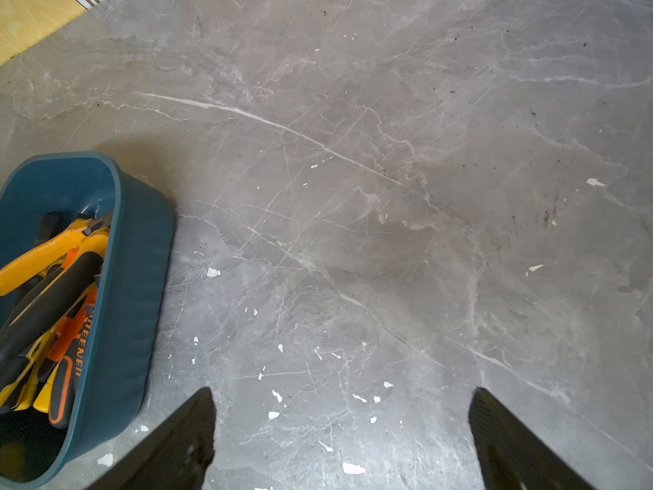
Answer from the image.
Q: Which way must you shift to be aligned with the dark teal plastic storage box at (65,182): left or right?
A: left
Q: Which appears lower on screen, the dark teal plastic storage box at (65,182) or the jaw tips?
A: the jaw tips
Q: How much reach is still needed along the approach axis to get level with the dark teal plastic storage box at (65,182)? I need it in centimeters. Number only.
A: 21.9
